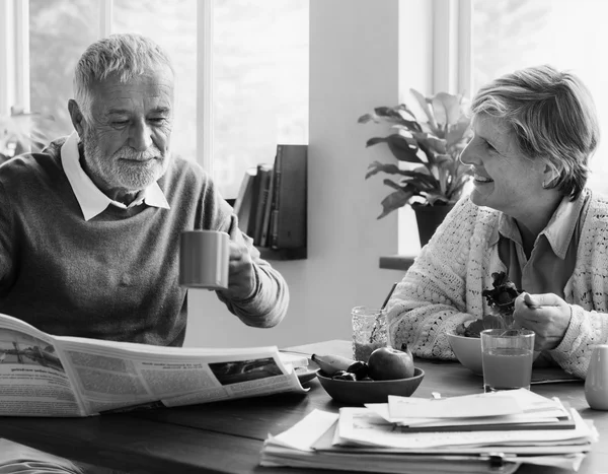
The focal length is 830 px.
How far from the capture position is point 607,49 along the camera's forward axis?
302 cm

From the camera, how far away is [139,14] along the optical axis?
177 inches

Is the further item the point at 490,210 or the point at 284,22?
the point at 284,22

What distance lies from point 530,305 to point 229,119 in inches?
108

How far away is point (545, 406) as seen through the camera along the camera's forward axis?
1147 millimetres

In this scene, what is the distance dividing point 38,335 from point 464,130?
6.79 ft

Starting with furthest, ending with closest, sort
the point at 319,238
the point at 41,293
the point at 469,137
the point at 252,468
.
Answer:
1. the point at 319,238
2. the point at 469,137
3. the point at 41,293
4. the point at 252,468

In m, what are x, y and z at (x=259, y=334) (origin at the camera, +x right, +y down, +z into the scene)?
(-0.21, 0.45, 3.89)

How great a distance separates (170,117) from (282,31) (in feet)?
7.04

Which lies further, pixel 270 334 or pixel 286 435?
pixel 270 334

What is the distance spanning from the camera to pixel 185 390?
4.40 feet

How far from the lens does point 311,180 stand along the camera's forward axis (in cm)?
360

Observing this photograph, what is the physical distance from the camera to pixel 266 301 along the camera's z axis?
187 centimetres

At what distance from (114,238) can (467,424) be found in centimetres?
109

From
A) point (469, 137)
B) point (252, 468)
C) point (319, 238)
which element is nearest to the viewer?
point (252, 468)

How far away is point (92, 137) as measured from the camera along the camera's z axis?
6.29 ft

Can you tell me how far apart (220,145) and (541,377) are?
110 inches

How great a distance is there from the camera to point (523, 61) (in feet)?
10.5

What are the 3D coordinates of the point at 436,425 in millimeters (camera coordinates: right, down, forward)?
(172, 245, 1085)

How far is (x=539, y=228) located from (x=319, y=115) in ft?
5.49

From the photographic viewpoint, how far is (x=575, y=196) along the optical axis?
2006mm

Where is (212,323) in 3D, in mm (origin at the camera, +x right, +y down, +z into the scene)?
(-451, 423, 4098)
